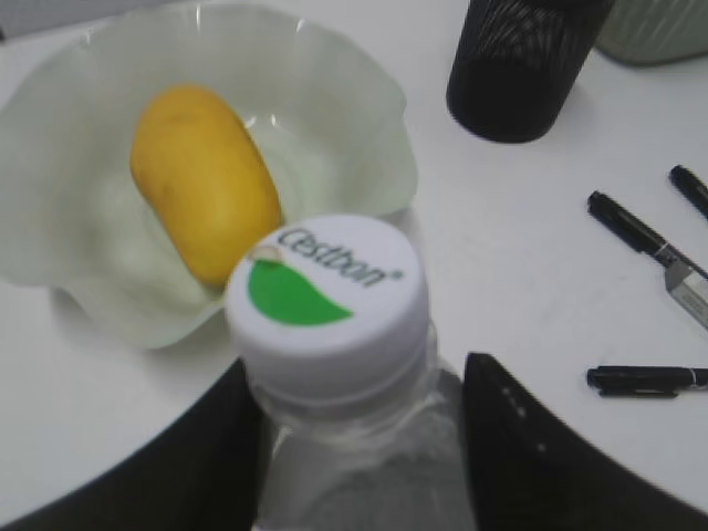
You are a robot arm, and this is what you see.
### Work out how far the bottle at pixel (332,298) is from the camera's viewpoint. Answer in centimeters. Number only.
8.3

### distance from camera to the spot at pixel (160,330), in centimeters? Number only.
23.2

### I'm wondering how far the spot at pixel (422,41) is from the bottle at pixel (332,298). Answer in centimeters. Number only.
36.9

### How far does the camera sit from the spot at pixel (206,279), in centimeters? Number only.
26.3

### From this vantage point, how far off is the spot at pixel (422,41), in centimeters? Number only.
41.1

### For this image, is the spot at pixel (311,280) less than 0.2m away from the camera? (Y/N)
Y

